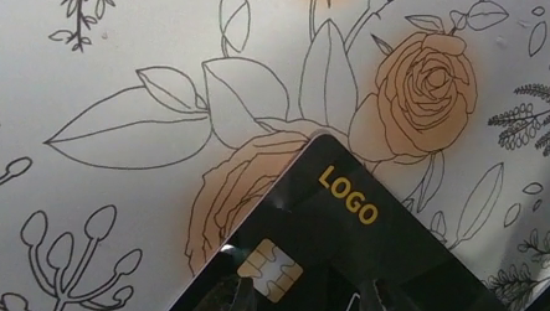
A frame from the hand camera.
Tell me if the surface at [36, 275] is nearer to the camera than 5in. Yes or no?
Yes
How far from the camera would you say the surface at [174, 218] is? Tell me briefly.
The scene depth at the surface at [174, 218] is 4in.
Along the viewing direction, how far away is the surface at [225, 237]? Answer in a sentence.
The distance between the lens and the surface at [225, 237] is 4in.
